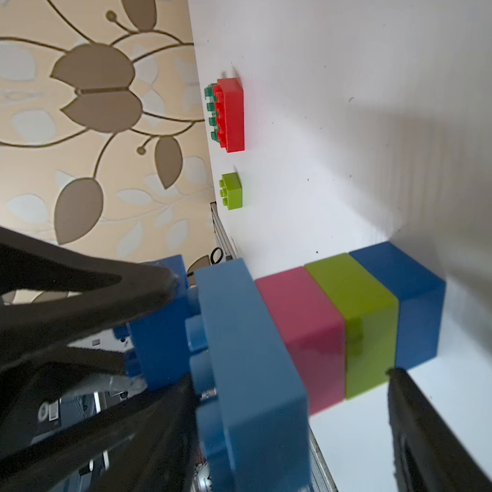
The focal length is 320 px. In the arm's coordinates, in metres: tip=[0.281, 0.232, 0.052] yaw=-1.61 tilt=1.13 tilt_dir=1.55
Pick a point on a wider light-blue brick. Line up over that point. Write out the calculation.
Wider light-blue brick: pixel (251, 373)
Where the gripper would land: (422, 333)
Gap right in the picture ≈ 0.008 m (measured in the arm's xy plane; from this camera angle, the point appears left of the landing spot)
Gap up in the picture ≈ 0.024 m (measured in the arm's xy plane; from this camera angle, the point appears below the landing spot)
Picture right, in the arm's axes = (cos(yaw), sin(yaw)) = (cos(-1.61), sin(-1.61)) = (-0.039, -0.999)
Picture up, in the arm's axes = (-sin(yaw), cos(yaw)) = (0.999, -0.039)
Move = gap right × picture right + gap up × picture up = 0.008 × (-0.039, -0.999) + 0.024 × (0.999, -0.039) = (0.024, -0.009) m
New position = tip + move = (0.281, 0.232) + (0.024, -0.009) = (0.305, 0.223) m
Distance to move = √(0.024² + (-0.009)²) = 0.026 m
Already lined up (within 0.02 m)? 0.026 ≥ 0.02, so no
